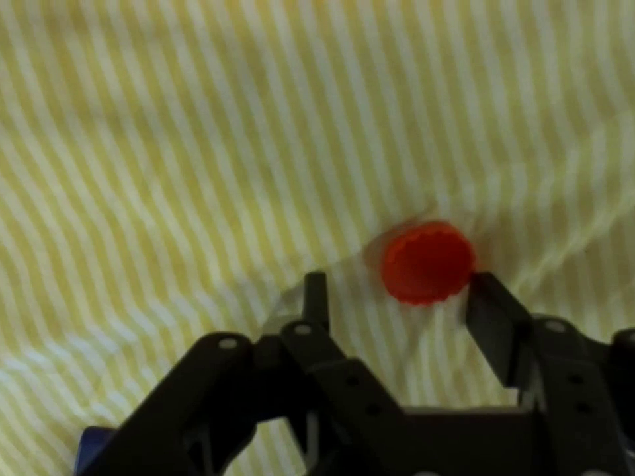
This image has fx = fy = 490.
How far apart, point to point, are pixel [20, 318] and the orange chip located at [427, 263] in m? 0.145 metres.
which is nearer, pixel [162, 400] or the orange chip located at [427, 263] Pixel [162, 400].
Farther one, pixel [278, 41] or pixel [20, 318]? Pixel [20, 318].
